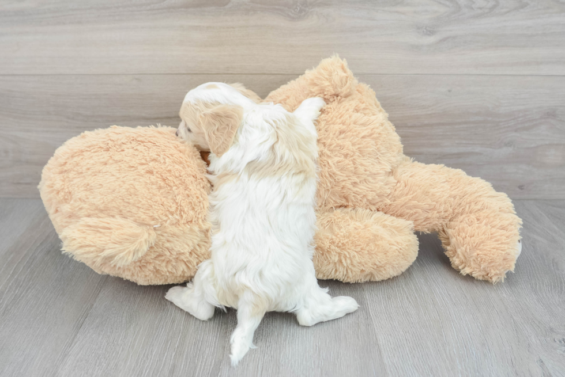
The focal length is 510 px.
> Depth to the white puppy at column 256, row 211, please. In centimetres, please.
54.4
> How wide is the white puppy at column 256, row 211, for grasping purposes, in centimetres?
11.3
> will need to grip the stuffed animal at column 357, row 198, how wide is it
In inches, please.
9.2
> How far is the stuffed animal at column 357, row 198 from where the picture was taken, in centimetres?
64.2
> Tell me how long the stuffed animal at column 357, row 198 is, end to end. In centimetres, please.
56.5
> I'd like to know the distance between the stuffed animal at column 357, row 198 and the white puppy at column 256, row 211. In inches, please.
6.2
